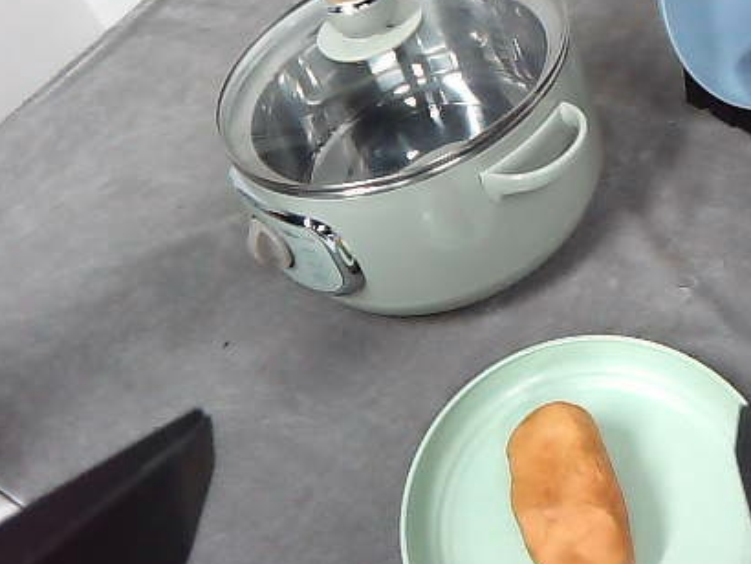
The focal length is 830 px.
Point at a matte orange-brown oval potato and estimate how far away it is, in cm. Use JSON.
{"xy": [566, 495], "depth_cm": 40.3}
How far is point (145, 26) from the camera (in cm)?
97.3
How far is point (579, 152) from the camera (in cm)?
46.9
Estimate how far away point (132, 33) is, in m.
0.968
